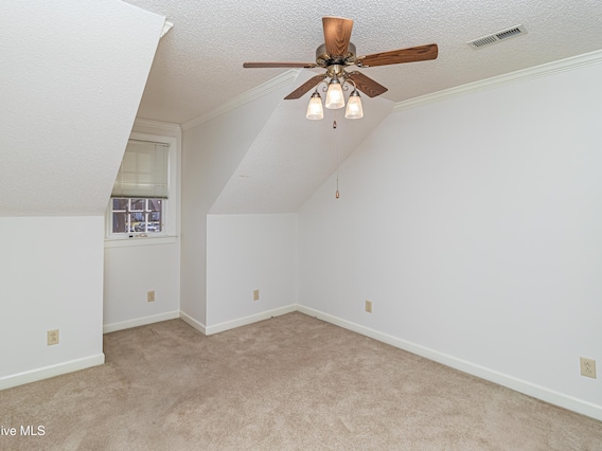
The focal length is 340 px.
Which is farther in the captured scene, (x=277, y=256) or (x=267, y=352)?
(x=277, y=256)

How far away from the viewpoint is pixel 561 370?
237cm

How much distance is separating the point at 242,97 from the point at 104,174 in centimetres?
127

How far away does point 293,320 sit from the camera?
3971 mm

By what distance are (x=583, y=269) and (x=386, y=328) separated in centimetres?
163

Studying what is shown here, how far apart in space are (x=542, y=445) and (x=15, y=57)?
3.46 meters

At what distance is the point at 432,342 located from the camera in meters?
3.02

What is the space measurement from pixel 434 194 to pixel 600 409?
1782 millimetres

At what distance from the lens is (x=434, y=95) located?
2930mm

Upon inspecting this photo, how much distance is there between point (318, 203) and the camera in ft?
13.2

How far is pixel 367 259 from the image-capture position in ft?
11.6

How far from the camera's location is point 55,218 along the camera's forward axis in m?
2.58

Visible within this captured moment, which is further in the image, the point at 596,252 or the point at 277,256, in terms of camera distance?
the point at 277,256

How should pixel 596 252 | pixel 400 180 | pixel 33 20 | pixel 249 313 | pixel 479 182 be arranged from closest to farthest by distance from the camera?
pixel 33 20
pixel 596 252
pixel 479 182
pixel 400 180
pixel 249 313

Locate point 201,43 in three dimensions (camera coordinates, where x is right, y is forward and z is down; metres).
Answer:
(-0.59, 2.00, -1.07)

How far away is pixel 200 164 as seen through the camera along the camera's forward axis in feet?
11.9

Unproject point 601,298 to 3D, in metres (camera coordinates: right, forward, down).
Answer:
(1.89, 2.22, 0.46)

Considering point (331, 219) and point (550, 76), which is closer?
point (550, 76)

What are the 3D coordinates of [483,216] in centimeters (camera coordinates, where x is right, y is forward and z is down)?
(142, 271, -7)

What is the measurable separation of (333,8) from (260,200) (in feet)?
7.30

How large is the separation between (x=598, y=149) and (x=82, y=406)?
372 cm

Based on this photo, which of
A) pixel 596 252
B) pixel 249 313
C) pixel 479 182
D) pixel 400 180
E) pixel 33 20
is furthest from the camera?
pixel 249 313

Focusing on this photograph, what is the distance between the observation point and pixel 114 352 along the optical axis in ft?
9.88
